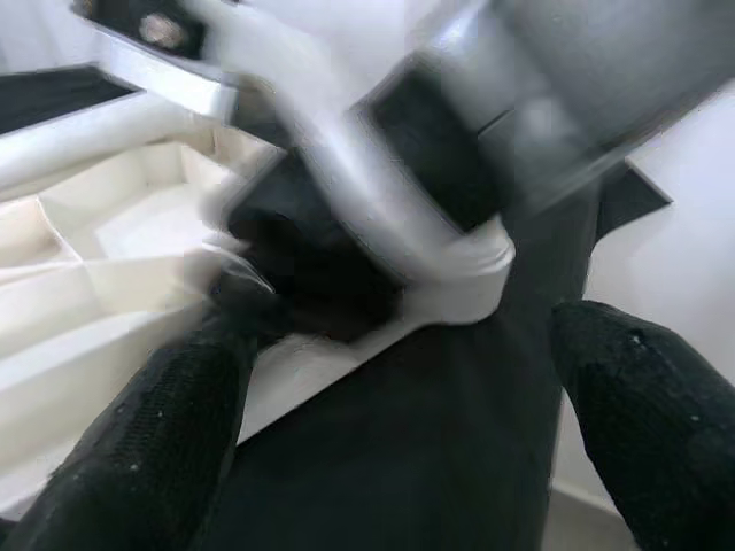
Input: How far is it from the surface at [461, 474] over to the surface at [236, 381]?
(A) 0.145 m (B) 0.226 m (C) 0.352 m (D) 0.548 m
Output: (A)
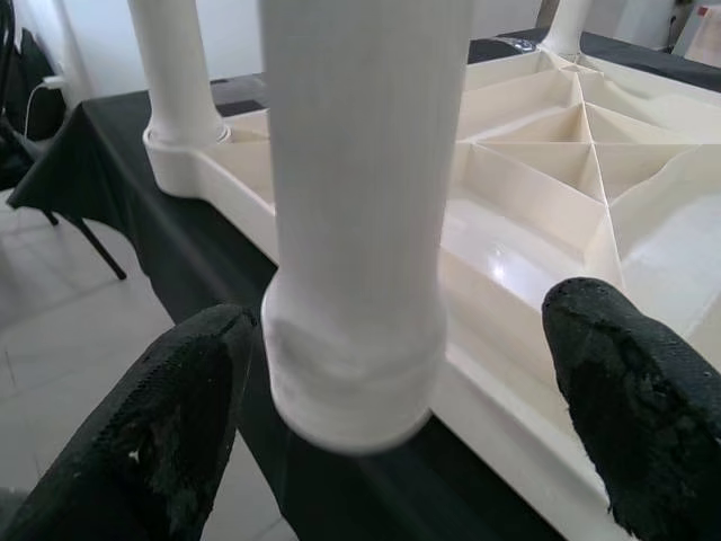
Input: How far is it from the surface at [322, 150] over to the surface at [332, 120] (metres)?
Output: 0.006 m
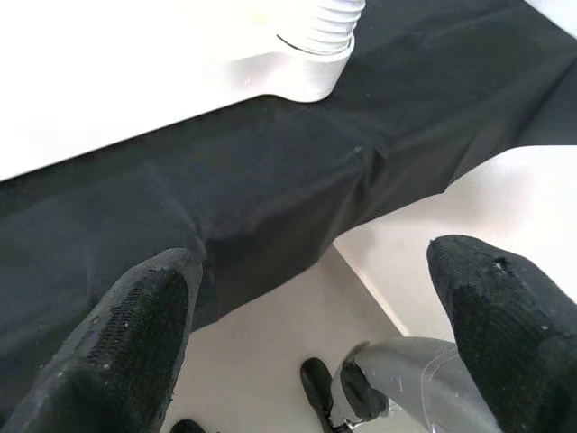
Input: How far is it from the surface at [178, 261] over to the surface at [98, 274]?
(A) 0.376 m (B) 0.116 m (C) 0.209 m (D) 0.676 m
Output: (B)
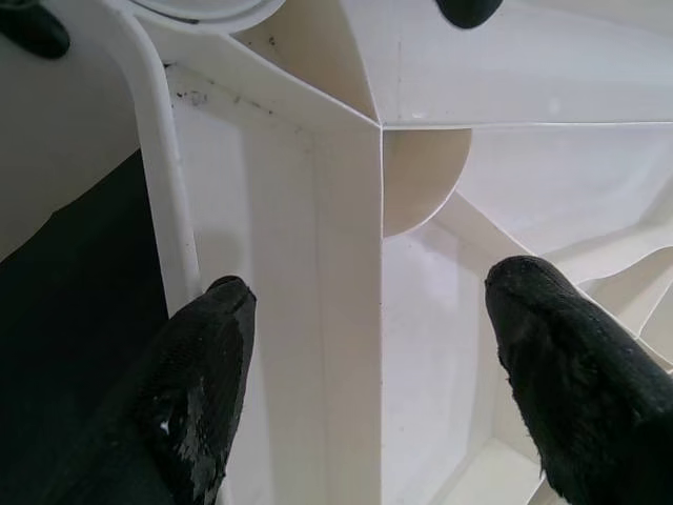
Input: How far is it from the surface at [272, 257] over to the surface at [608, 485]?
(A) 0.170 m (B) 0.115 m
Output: (B)
